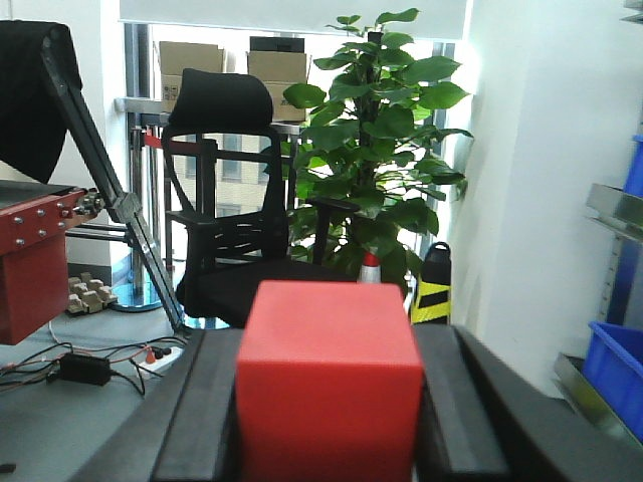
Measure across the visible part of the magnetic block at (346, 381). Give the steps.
True span ≈ 3.0 cm
Endpoints: (236, 381), (422, 381)
Apparent span = 422 - 236 = 186 px
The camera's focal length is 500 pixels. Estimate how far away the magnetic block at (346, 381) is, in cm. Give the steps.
Distance from the camera = focal length * true span / apparent span = 500 * 3.0 / 186 = 8.1 cm
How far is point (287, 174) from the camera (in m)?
2.203
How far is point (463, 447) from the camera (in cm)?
7.1
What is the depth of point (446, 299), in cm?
175.3
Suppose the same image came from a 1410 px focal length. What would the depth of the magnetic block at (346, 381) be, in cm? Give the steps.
Distance from the camera = focal length * true span / apparent span = 1410 * 3.0 / 186 = 22.7 cm
